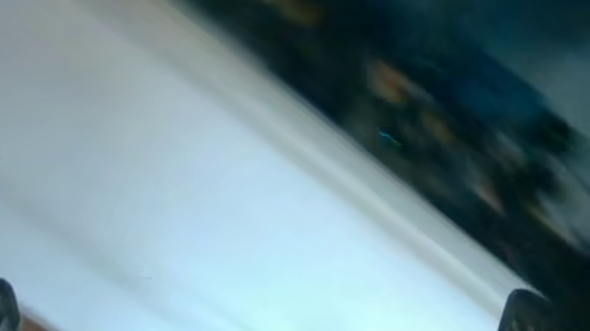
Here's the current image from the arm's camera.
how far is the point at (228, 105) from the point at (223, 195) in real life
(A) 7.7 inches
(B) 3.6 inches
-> B
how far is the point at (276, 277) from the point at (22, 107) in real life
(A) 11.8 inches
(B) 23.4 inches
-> A
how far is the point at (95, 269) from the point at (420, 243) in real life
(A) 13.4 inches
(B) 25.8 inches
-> A
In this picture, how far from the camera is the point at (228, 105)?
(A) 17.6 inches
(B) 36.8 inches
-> A
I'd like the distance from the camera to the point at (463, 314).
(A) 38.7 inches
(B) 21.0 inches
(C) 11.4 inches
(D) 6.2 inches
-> B
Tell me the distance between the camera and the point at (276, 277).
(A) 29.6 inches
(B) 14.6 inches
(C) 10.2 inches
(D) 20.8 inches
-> D
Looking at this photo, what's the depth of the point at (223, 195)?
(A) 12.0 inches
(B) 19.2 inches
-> B
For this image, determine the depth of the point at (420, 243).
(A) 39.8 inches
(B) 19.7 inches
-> B
